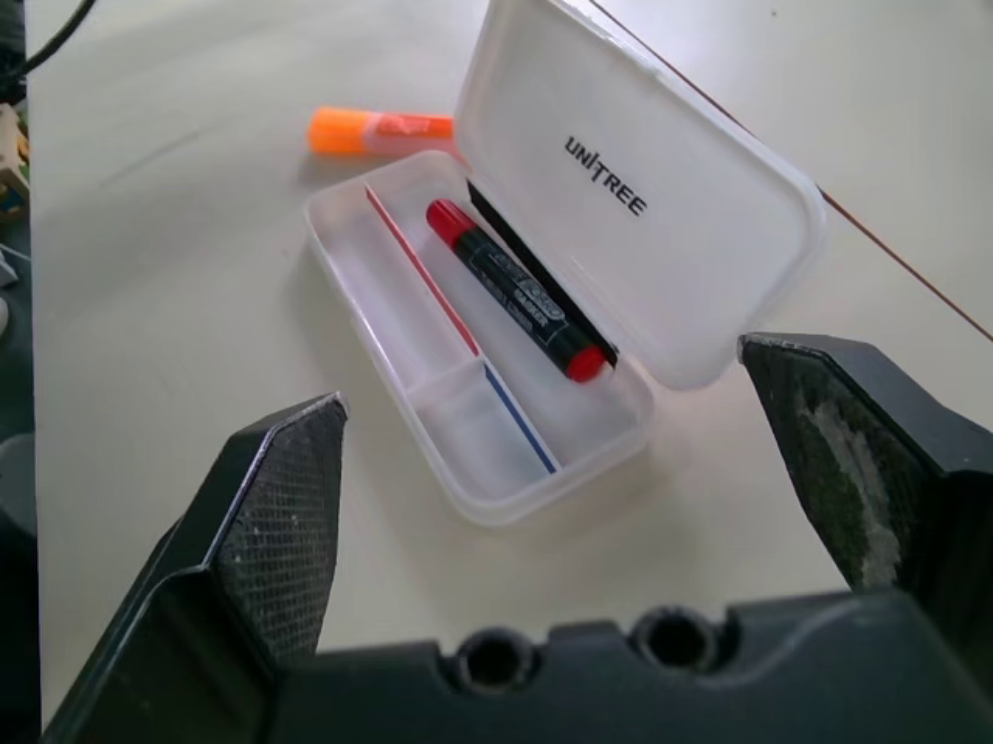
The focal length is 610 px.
> Jaw opening for the red marker at (563, 341), in mm?
17
> How distant is the red marker at (563, 341) from the orange highlighter at (339, 130), in mm?
195
